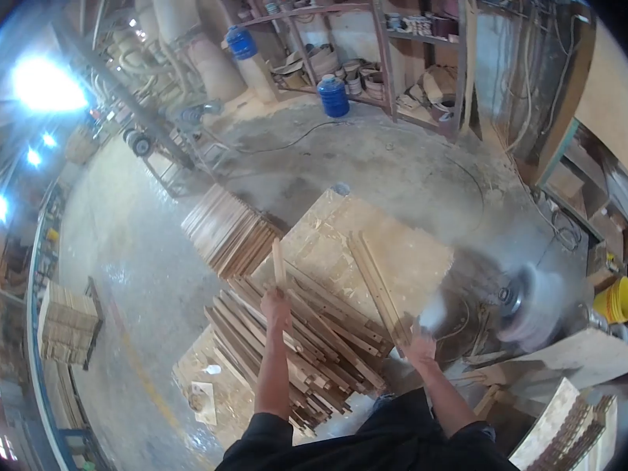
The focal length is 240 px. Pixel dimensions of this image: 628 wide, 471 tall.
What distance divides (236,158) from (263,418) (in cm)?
251.6

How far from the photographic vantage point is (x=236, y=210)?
151.5 centimetres

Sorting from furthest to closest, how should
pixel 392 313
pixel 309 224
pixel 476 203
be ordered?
pixel 476 203 > pixel 309 224 > pixel 392 313

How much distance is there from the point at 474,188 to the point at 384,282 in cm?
148.2

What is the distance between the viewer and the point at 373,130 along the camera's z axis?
2112 mm

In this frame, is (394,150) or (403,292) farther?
(394,150)

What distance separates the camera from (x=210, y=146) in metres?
2.68

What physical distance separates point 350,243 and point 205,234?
43.44 inches

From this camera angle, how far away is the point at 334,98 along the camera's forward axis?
2156mm

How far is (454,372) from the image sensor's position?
112.3 centimetres

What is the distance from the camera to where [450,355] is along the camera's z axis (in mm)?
1178

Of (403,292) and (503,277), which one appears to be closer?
(403,292)

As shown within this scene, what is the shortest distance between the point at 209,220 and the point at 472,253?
1.81 metres

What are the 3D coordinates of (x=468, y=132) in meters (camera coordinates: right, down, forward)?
(1.414, -0.969, 1.744)

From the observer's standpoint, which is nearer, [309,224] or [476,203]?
[309,224]

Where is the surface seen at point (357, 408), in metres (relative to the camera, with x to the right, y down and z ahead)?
(0.262, 1.018, 1.147)

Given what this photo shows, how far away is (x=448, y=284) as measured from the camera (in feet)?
4.36

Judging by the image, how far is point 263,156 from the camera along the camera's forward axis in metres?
2.35

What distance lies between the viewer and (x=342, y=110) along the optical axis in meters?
2.28

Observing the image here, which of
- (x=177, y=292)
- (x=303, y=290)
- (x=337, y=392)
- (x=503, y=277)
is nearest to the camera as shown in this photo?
(x=337, y=392)

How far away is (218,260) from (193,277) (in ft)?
2.18

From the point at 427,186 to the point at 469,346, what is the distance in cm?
119.7

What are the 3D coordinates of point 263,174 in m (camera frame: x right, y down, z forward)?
(-0.478, -0.587, 2.229)
